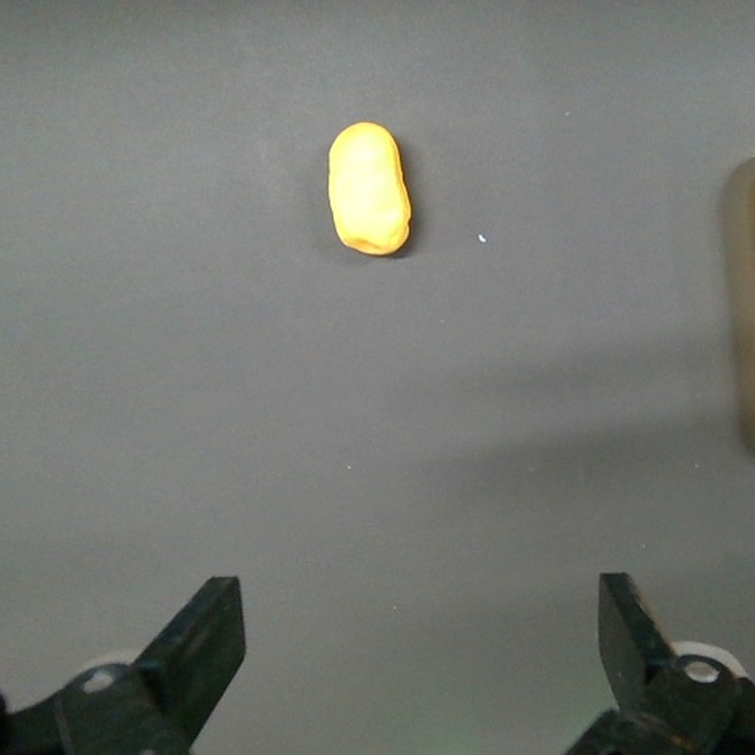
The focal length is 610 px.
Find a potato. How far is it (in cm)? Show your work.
Pixel: (370, 205)
Opposite edges: (353, 125), (380, 253)
Size in the image = √((380 - 353)² + (253 - 125)²) = 131 px
True size ≈ 9.2 cm
Depth = focal length × true size / size in the image = 610 × 9.2 / 131 = 42.8 cm
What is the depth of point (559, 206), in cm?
48.7
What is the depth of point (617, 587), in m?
0.139
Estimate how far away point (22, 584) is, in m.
0.555
